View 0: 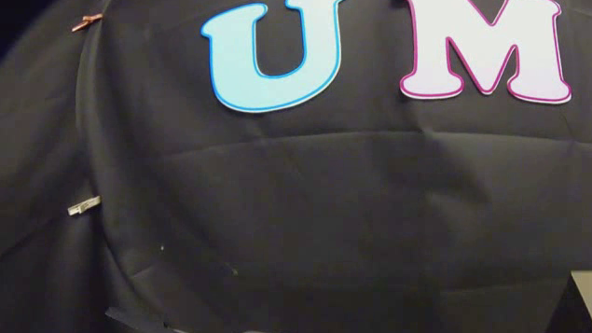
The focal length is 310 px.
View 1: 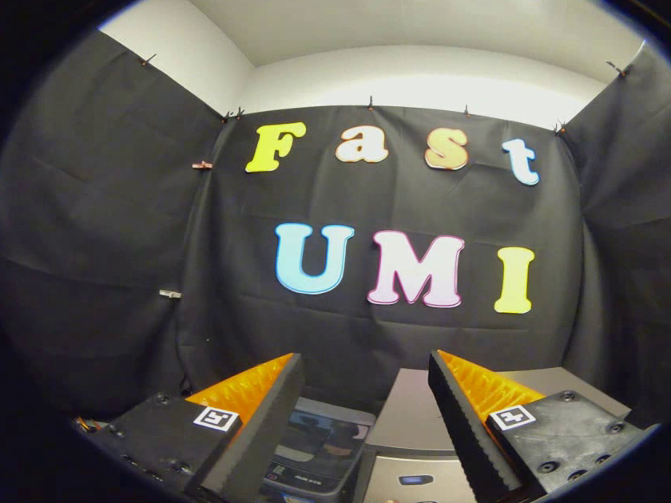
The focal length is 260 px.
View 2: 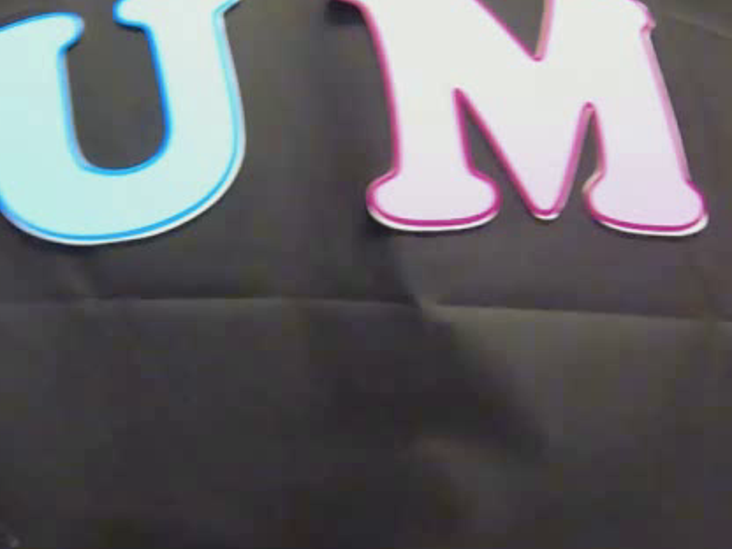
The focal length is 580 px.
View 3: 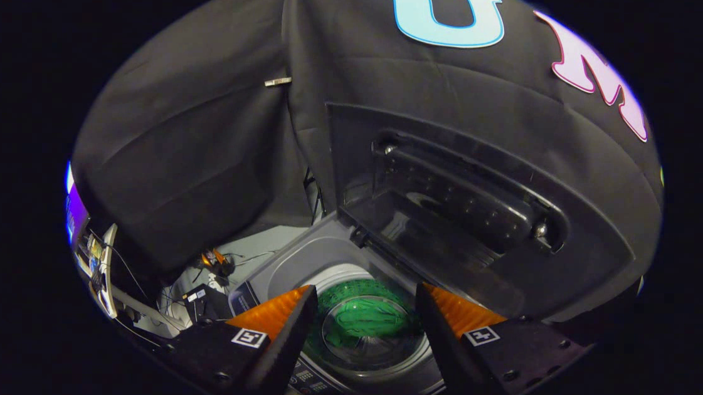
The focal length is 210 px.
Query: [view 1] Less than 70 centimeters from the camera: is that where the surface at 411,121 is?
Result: No.
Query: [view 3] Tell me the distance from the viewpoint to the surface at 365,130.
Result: Approximately 19.2 centimeters.
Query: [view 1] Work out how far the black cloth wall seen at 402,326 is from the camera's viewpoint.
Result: Approximately 88.6 centimeters.
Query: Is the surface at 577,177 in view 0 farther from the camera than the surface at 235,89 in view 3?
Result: No.
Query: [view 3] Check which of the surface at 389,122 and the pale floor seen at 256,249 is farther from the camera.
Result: The pale floor seen at 256,249.
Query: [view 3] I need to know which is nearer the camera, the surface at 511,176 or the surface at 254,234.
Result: The surface at 511,176.
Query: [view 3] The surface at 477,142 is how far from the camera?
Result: Approximately 11.5 centimeters.
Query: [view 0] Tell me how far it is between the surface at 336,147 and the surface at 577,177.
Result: Approximately 49.9 centimeters.
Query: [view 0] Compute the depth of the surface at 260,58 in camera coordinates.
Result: Approximately 59.5 centimeters.
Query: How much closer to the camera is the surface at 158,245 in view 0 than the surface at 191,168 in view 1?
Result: 35.5 centimeters.
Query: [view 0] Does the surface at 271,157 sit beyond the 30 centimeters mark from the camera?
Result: Yes.
